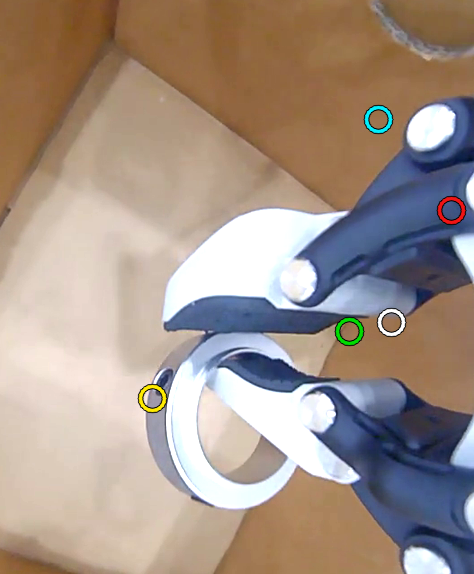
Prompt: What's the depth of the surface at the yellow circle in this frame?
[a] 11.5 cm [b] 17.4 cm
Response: a

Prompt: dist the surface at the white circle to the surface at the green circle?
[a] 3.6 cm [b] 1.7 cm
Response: a

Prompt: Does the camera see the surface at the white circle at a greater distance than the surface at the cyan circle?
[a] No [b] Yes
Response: b

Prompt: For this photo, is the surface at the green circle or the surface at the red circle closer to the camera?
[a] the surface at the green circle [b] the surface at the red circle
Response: b

